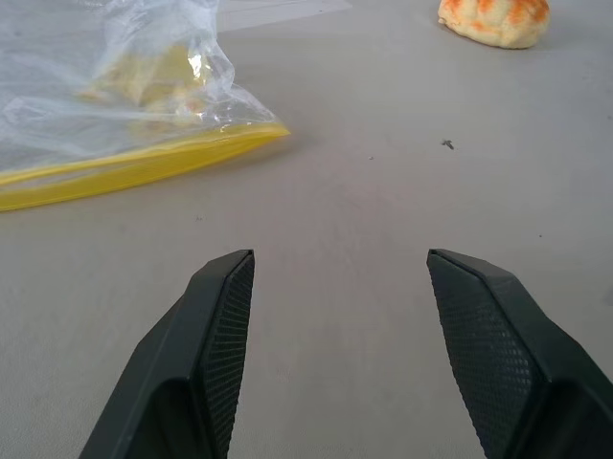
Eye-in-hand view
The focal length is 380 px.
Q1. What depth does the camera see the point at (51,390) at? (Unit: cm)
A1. About 11.8 centimeters

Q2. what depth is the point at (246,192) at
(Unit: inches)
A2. About 7.3 inches

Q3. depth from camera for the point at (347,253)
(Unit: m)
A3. About 0.163 meters

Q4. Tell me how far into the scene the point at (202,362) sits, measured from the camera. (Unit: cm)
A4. About 6.1 centimeters

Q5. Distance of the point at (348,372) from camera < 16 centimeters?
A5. Yep

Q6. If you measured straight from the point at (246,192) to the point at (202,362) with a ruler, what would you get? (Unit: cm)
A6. About 13.1 centimeters

